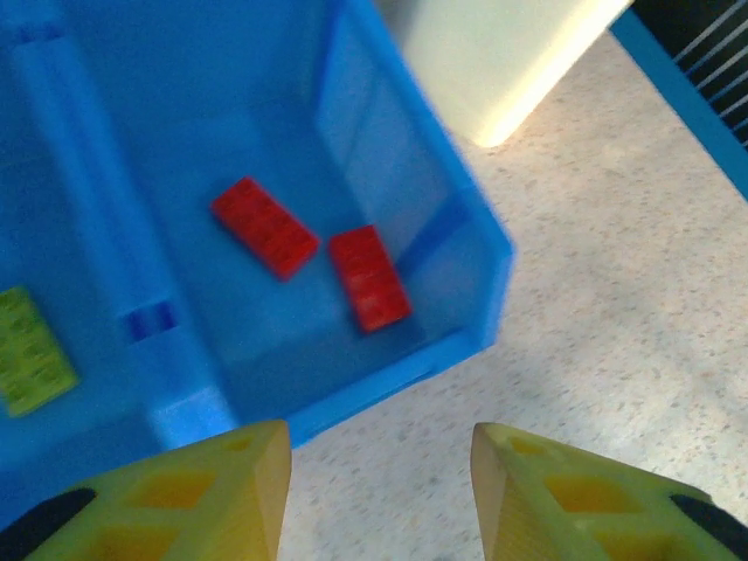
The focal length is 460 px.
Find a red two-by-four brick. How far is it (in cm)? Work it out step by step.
Pixel: (248, 210)
Endpoints: (229, 190), (303, 264)
Span in pixels = √((303 − 229)² + (264 − 190)²) = 105 px
Real span ≈ 6.5 cm
Distance = focal length × real span ÷ span in pixels = 460 × 6.5 ÷ 105 = 28.5 cm
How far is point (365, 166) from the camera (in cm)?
28.9
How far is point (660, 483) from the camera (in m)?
0.07
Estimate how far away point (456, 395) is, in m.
0.29
